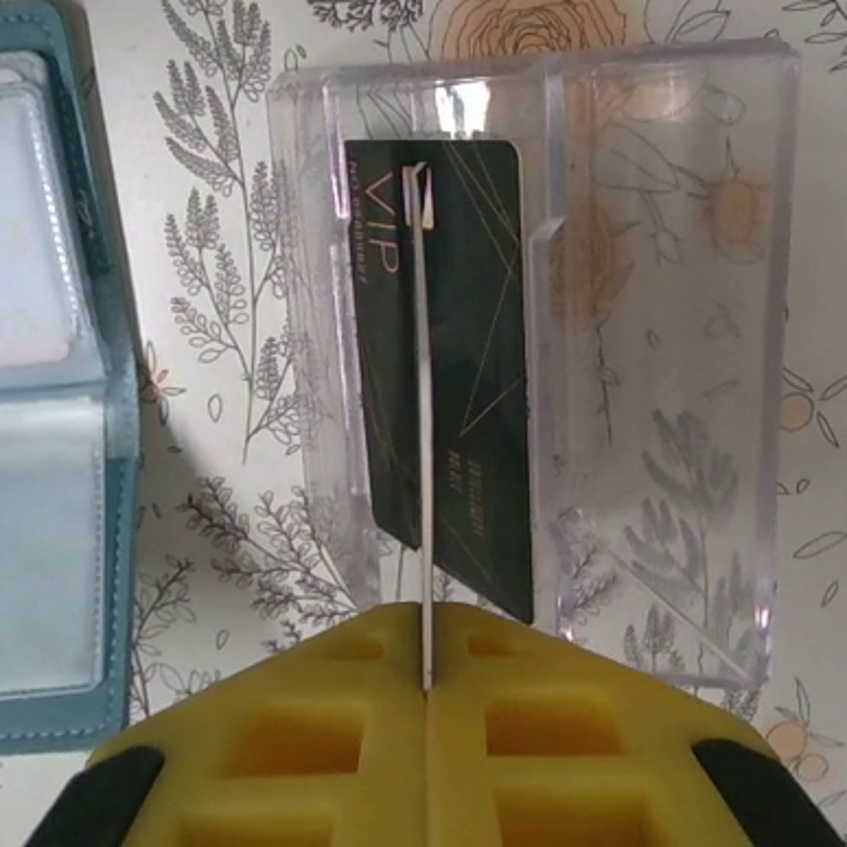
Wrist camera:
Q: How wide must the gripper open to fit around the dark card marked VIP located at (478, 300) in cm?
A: 3.0 cm
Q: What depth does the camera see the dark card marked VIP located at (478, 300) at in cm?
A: 14.6 cm
